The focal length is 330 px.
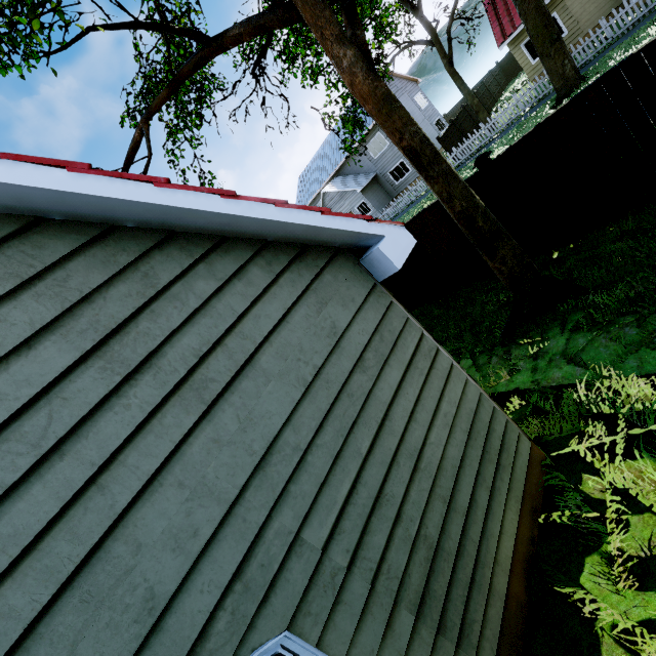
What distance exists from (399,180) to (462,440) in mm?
31327

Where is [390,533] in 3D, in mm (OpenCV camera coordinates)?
(492, 1630, 2602)

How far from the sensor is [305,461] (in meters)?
2.42

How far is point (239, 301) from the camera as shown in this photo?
98.3 inches

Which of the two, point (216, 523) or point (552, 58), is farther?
point (552, 58)

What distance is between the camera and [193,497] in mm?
1988

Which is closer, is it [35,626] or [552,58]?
[35,626]

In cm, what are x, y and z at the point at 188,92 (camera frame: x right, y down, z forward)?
(-355, -597, 833)

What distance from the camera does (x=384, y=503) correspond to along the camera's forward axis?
2662mm

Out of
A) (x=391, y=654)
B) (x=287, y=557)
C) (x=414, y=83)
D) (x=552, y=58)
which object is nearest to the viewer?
(x=287, y=557)

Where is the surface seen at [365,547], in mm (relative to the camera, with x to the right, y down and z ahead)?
(282, 1657, 2473)

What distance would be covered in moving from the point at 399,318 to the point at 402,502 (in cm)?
167

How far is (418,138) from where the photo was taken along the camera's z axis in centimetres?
514

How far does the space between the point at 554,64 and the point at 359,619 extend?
2010 cm

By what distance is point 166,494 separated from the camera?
1.93 meters

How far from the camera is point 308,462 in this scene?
95.3 inches

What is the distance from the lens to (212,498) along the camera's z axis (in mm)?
2033

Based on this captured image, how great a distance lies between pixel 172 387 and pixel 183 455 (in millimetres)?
426

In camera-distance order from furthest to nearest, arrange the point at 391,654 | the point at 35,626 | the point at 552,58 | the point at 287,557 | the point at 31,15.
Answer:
the point at 552,58, the point at 31,15, the point at 391,654, the point at 287,557, the point at 35,626

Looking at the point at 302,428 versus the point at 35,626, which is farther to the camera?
the point at 302,428

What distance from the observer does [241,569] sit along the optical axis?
6.61ft

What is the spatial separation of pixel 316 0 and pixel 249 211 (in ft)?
15.0

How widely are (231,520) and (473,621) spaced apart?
2369 mm
